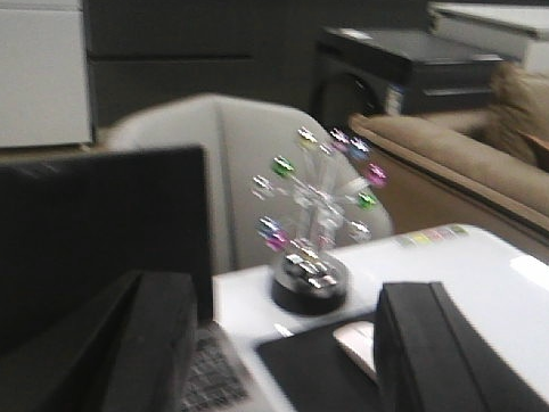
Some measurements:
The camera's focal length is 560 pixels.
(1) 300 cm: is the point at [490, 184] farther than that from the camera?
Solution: no
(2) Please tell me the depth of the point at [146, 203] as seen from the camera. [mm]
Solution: Roughly 571 mm from the viewpoint.
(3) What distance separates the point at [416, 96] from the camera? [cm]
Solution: Approximately 186.1 cm.
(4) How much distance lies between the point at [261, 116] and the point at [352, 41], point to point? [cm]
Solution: Approximately 128.7 cm.
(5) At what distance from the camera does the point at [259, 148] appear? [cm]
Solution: Estimated at 93.2 cm.
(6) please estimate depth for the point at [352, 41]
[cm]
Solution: The point at [352, 41] sits about 208.8 cm away.
